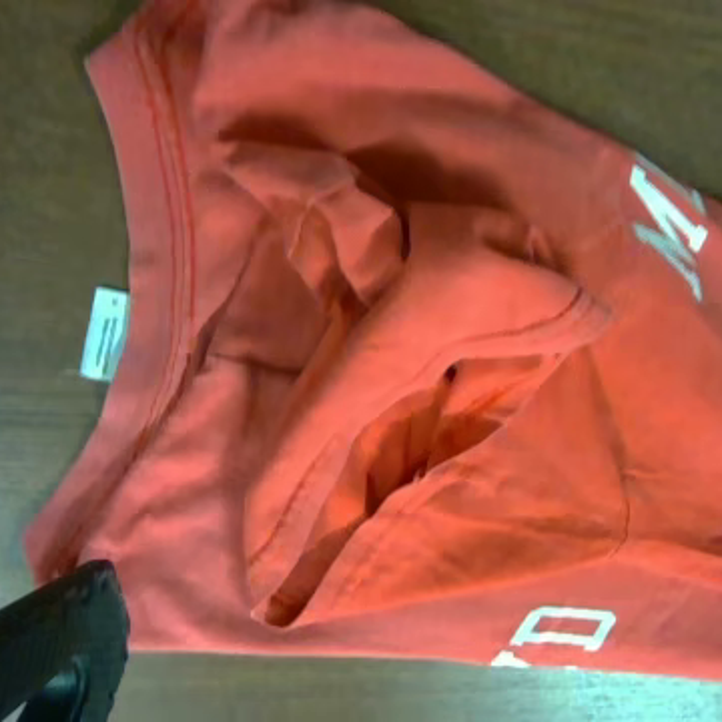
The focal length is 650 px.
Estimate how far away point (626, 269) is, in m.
0.242
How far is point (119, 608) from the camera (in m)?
0.095
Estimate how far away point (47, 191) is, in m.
0.224
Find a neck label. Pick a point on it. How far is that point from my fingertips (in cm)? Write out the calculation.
Where the fingertips would meet: at (438, 592), depth ≈ 9.5 cm
Neck label: at (103, 329), depth ≈ 23.7 cm
Forward = object depth - fingertip depth = 23.7 - 9.5 = 14.2 cm
Right of the fingertips ≈ -12.4 cm
Down from the fingertips ≈ -4.6 cm
Straight-line distance = sqrt(forward^2 + right^2 + down^2) = sqrt(14.2^2 + (-12.4)^2 + (-4.6)^2) = 19.4 cm
